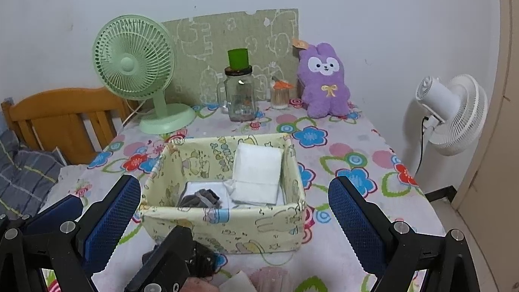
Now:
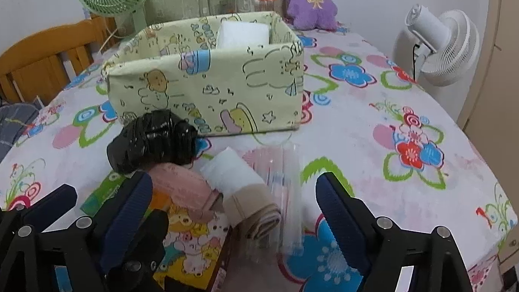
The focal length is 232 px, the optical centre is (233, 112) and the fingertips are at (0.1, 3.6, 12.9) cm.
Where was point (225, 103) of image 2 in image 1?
[240, 239]
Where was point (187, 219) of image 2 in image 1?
out of view
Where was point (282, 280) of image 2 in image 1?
out of view
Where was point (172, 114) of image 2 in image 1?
[197, 243]
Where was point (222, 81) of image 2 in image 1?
[238, 228]
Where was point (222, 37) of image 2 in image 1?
[239, 159]
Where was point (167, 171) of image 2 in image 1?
[194, 285]
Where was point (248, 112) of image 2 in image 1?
[258, 244]
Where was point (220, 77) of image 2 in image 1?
[236, 226]
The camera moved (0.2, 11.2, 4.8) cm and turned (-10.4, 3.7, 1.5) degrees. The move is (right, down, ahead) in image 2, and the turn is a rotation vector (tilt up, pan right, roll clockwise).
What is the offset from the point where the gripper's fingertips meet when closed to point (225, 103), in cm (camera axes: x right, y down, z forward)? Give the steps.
Same point in image 1: (240, 239)
Lens distortion: too large to triangulate
Depth ≈ 21.9 cm
Right of the camera = (x − centre x) × depth ÷ focal length = (225 − 233) × 21.9 ÷ 232 = -0.8 cm
Down from the camera = (y − centre y) × depth ÷ focal length = (103 − 112) × 21.9 ÷ 232 = -0.8 cm
From the fingertips = (right, down, depth) − fingertips = (-0.8, -0.8, 21.9) − (0.1, 3.6, 12.9) = (-0.9, -4.4, 9.0) cm
If I closed now, would that point be between the fingertips? no
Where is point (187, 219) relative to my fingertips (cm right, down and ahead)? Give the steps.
Same point in image 1: out of view, so can't triangulate
Depth ≈ 14.4 cm
Right of the camera ≈ -3.2 cm
Down from the camera ≈ 7.3 cm
From the fingertips = (right, down, depth) − fingertips = (-3.2, 7.3, 14.4) − (0.1, 3.6, 12.9) = (-3.3, 3.7, 1.5) cm
If I closed now, would that point be between the fingertips? no
